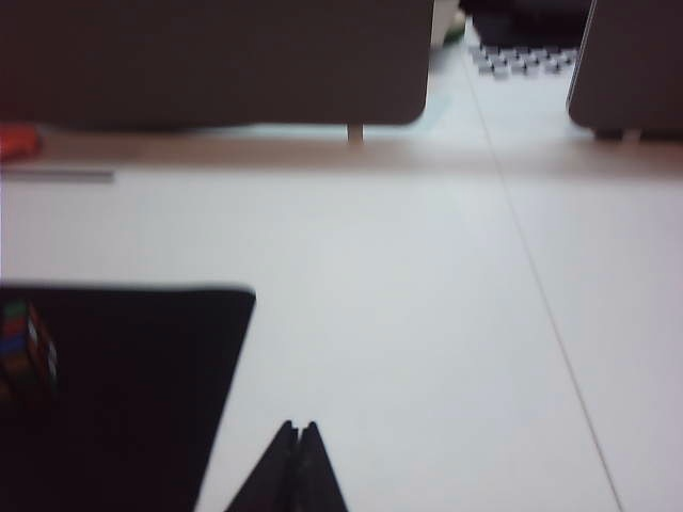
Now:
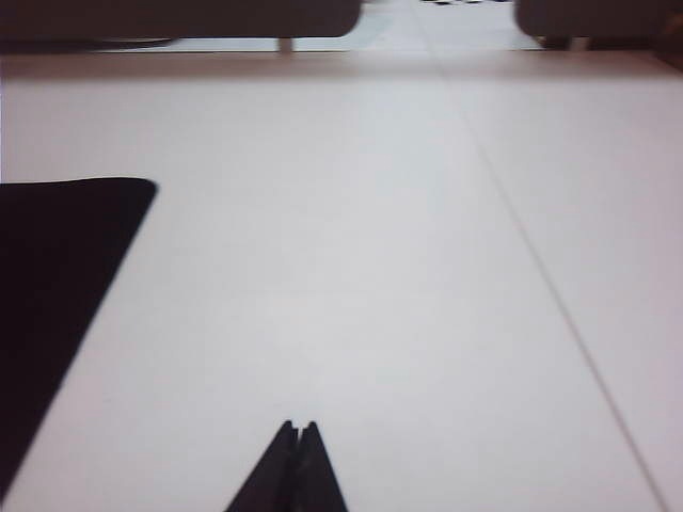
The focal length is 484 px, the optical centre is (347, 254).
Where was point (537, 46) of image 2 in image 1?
[590, 135]
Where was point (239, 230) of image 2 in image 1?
[319, 341]
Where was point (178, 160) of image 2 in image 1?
[267, 262]
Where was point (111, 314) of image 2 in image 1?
[222, 420]
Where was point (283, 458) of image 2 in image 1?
on the gripper
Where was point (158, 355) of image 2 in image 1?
hidden
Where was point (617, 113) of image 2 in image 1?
[663, 223]
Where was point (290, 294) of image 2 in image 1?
[363, 411]
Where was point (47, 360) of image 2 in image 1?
[178, 461]
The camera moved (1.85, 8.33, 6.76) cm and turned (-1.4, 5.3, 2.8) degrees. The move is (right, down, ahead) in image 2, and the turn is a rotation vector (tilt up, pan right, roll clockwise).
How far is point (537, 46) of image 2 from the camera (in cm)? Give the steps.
Match in image 1: (590, 135)
Lens distortion: small
Corrected for the turn = (590, 135) rotated by (1.4, -5.3, -2.8) degrees = (532, 117)
Parallax in y = 117 − 46 = 71 px
Pixels from centre = 117 − 254 = -137 px
Depth = (focal length × move down − pixels from centre × move ahead) / parallax = (484 × 8.33 − (-137) × 6.76) / 71 = (4031.72 − (-926.12)) / 71 = 4957.84 / 71 = 69.8 cm
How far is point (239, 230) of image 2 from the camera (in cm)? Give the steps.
Match in image 1: (319, 341)
Lens distortion: small
Corrected for the turn = (319, 341) rotated by (1.4, -5.3, -2.8) degrees = (278, 332)
Parallax in y = 332 − 230 = 102 px
Pixels from centre = 332 − 254 = 78 px
Depth = (focal length × move down − pixels from centre × move ahead) / parallax = (484 × 8.33 − 78 × 6.76) / 102 = (4031.72 − 527.28) / 102 = 3504.44 / 102 = 34.4 cm
